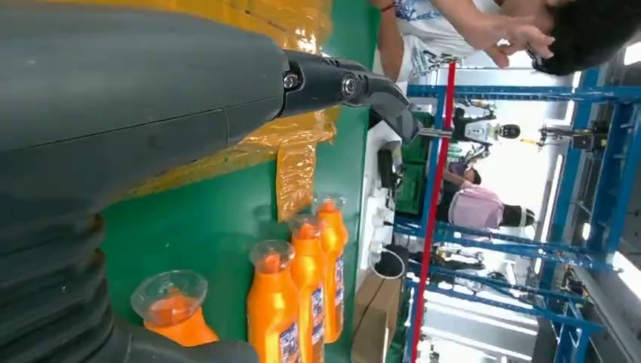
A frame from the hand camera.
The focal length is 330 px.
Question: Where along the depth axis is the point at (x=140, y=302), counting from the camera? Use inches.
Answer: 11.3

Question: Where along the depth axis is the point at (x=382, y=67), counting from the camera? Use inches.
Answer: 37.8

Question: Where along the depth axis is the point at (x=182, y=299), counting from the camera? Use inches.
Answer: 11.9

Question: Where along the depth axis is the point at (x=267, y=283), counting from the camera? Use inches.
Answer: 17.6

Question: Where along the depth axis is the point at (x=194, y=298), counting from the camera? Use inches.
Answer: 12.1

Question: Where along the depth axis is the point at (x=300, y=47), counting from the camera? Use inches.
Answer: 20.6

